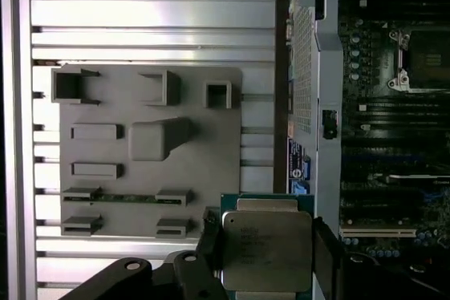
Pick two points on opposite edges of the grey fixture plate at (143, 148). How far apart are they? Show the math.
True size ≈ 21.5 cm
Edges: (61, 149), (239, 152)
Apparent size = √((239 − 61)² + (152 − 149)²) = 178 px
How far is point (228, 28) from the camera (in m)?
0.377
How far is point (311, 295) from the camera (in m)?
0.149
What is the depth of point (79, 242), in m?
0.393
